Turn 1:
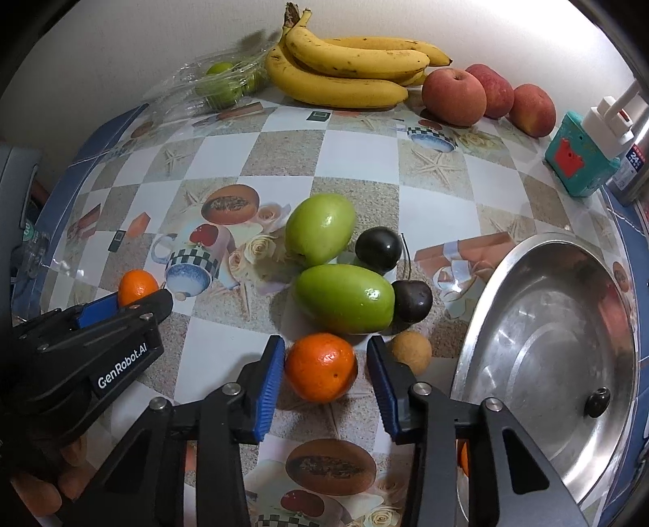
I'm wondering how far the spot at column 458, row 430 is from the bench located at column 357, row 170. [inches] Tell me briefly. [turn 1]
Estimated: 7 inches.

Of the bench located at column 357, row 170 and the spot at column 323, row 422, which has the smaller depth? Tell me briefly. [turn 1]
The spot at column 323, row 422, by the look of it.

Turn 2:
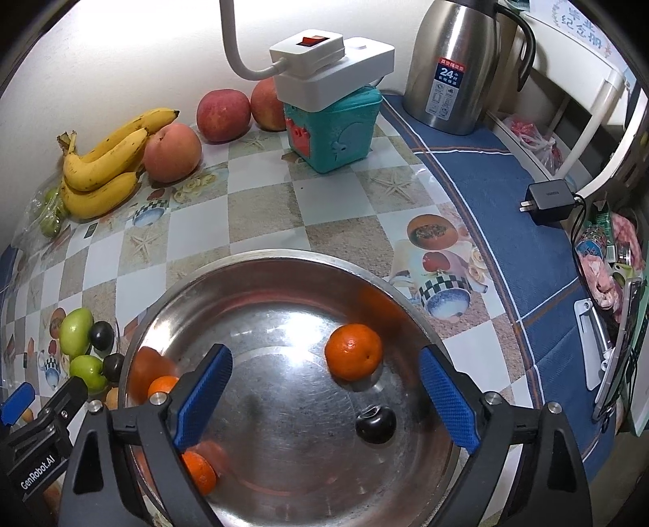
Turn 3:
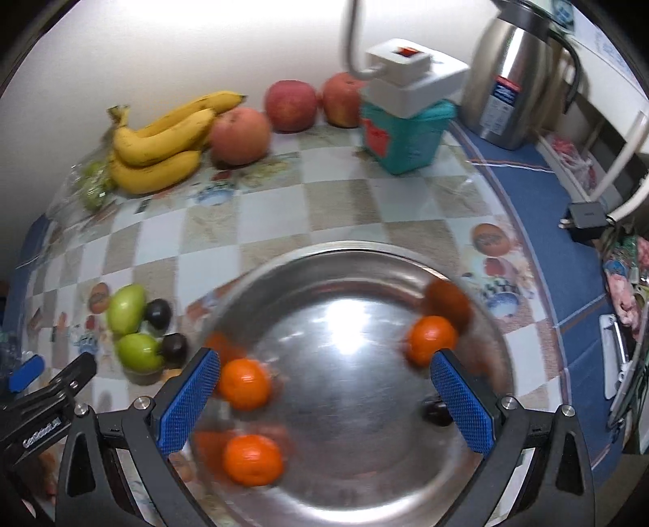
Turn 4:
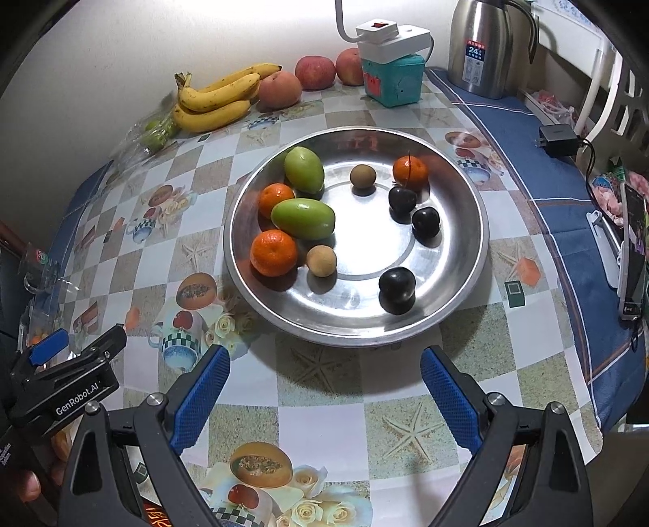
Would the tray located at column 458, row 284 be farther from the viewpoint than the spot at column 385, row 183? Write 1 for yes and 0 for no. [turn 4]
0

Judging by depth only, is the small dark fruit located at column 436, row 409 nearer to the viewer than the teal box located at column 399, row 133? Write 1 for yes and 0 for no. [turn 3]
1

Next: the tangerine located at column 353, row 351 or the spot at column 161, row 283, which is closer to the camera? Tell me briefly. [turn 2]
The tangerine located at column 353, row 351 is closer.

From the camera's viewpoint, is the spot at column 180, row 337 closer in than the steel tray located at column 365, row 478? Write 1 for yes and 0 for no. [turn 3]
0

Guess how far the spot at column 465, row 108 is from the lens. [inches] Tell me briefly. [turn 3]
11 inches from the camera.

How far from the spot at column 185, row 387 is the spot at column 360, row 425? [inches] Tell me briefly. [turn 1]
Around 5 inches.

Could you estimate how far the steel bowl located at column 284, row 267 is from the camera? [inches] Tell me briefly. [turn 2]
The depth is 7 inches.

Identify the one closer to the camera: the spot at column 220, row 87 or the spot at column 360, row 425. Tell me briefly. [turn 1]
The closer one is the spot at column 360, row 425.

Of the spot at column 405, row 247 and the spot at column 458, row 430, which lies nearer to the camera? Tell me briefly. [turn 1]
The spot at column 458, row 430.

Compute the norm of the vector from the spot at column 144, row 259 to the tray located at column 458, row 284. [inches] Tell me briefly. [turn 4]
Close to 14 inches.

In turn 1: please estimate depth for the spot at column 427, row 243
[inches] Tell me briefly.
About 6 inches.

